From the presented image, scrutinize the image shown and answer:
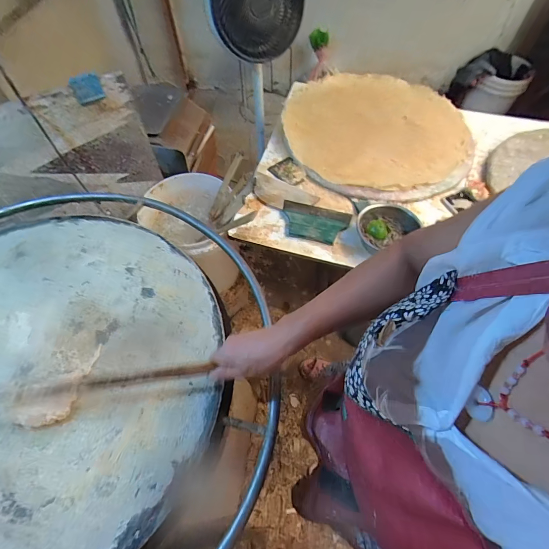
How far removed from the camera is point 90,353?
1.810ft

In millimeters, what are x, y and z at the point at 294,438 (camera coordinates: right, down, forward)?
(76, 615, 1245)

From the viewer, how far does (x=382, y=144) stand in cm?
105.6

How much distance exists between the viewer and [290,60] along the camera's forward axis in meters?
1.98

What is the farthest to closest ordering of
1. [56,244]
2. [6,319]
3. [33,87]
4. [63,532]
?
[33,87] → [56,244] → [6,319] → [63,532]

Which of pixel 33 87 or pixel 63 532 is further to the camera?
pixel 33 87

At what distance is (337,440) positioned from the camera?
0.48 metres

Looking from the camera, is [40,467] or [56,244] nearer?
[40,467]

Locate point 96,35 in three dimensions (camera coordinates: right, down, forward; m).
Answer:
(-0.713, -0.958, 1.330)

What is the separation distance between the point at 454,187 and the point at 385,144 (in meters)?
0.25

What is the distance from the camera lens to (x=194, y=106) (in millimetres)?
1442

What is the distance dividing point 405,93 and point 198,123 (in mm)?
839

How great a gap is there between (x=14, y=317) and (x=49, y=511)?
31.3 cm

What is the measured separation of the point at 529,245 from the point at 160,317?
0.53 m

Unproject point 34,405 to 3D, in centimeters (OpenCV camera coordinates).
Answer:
(-34.6, 18.9, 48.0)

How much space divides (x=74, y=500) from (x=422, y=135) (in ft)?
4.06

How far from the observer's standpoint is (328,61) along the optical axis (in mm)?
2142

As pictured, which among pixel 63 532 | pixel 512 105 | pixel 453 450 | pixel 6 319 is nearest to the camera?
pixel 453 450

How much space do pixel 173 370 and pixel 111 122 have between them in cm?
75.9

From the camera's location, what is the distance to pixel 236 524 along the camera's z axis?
45.6 cm

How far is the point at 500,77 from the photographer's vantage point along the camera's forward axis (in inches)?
72.92

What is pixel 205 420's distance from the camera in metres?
0.51

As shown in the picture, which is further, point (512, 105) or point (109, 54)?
point (512, 105)
